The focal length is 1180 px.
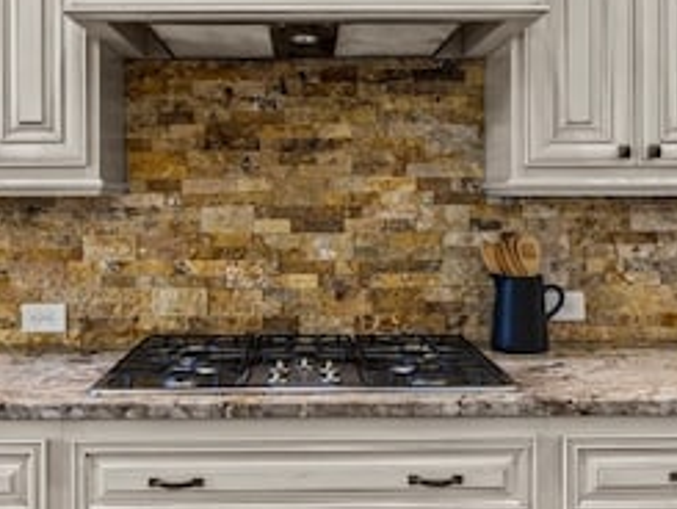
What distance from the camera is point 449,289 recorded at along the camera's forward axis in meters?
3.26

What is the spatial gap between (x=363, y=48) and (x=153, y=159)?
2.15 ft

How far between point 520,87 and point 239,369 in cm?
96

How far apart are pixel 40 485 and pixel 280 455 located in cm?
50

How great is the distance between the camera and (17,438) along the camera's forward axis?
2.44m

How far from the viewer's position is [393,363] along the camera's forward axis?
2.79 meters

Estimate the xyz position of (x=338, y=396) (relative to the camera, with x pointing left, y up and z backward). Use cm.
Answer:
(0, -29, -246)

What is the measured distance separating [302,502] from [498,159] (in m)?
1.06

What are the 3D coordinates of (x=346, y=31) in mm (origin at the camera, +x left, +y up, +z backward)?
(-19, 536, -2809)

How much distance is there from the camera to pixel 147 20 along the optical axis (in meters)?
2.51

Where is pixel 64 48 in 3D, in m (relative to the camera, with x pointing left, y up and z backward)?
(0.66, 0.50, -2.79)

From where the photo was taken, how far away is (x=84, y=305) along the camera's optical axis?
3213mm

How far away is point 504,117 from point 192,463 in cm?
116

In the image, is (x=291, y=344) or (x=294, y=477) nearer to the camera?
(x=294, y=477)

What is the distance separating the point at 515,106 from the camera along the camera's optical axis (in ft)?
9.33

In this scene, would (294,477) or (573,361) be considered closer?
(294,477)

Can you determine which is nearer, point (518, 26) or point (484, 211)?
point (518, 26)

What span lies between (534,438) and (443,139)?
103 centimetres

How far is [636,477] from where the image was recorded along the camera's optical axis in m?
2.50

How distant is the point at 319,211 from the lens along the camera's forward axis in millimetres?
3230

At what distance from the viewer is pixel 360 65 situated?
3221mm
